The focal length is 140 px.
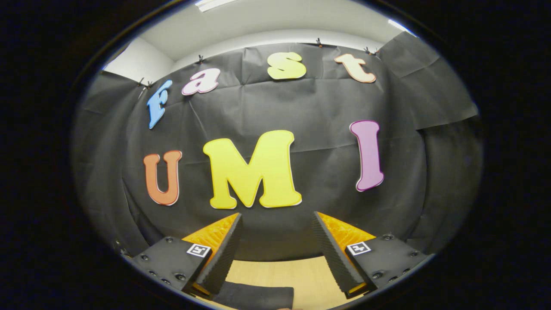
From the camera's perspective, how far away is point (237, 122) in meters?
0.552

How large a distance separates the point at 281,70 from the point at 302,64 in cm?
13.3

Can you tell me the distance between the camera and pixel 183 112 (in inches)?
22.40

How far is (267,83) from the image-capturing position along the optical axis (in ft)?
1.927

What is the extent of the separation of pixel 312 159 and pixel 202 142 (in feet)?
1.522

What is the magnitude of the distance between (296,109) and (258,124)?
7.06 inches

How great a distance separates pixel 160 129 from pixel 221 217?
621 millimetres

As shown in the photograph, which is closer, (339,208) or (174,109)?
(339,208)

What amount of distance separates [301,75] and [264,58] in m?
0.295

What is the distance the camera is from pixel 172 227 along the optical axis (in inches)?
19.10

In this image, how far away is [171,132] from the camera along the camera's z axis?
0.549 m

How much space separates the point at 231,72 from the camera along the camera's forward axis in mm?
618

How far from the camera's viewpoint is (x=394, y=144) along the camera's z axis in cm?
47.3

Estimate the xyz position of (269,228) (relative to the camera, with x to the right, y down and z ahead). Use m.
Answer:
(-0.026, 0.307, 0.471)

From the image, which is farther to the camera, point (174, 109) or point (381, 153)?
point (174, 109)

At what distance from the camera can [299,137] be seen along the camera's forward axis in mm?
520

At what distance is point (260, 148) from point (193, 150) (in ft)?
1.005

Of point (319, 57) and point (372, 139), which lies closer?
point (372, 139)

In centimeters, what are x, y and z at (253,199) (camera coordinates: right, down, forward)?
(-8.4, 17.0, 48.7)

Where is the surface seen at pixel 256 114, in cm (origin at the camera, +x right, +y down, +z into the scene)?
(-8.5, -21.2, 55.5)

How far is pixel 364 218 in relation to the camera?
1.561 ft
